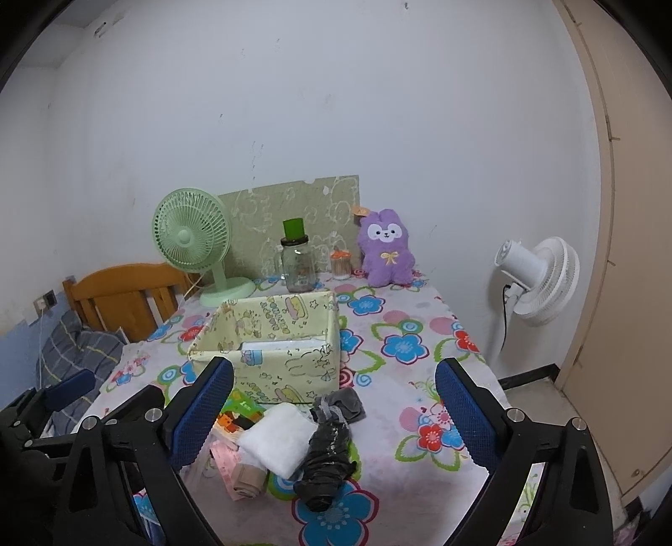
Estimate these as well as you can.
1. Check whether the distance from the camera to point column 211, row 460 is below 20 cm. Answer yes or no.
No
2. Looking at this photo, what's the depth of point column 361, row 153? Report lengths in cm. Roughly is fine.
About 66 cm
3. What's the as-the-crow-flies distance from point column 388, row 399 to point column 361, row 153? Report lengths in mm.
About 630 mm
